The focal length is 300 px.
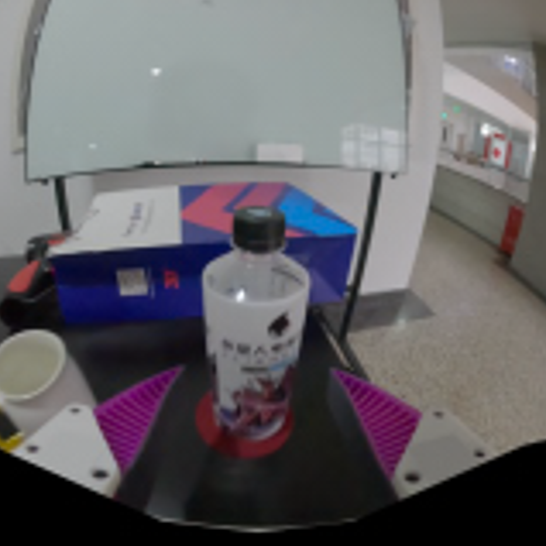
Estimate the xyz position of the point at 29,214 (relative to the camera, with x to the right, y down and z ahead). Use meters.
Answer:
(-1.151, -0.264, 1.048)

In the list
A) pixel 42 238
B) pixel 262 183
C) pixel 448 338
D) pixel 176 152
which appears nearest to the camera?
pixel 42 238

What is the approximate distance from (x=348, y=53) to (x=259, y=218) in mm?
885

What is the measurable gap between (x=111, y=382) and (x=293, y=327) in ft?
0.712

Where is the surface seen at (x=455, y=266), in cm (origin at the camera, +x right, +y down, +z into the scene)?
(172.2, -4.7, 245.9)

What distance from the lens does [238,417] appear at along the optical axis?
0.690ft

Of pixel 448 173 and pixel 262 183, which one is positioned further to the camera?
pixel 448 173

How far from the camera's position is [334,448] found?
0.760 ft

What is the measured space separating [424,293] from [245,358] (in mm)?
2137

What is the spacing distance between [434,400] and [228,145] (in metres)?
1.348

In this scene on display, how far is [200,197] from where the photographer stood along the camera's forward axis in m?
0.523

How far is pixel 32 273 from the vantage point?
340 mm

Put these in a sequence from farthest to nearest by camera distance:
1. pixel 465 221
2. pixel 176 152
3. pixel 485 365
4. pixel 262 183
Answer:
pixel 465 221
pixel 485 365
pixel 176 152
pixel 262 183

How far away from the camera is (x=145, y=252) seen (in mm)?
331

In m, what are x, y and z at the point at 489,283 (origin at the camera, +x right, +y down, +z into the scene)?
(1.979, 0.118, 2.203)

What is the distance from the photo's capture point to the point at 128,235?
36.7 cm

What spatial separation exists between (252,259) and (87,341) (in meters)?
0.276

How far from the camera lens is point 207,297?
171mm

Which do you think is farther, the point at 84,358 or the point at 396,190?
the point at 396,190

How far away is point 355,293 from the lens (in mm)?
1316

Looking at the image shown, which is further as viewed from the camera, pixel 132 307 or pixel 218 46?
pixel 218 46

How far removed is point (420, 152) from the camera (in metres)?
1.366

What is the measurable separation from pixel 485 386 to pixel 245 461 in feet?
5.168
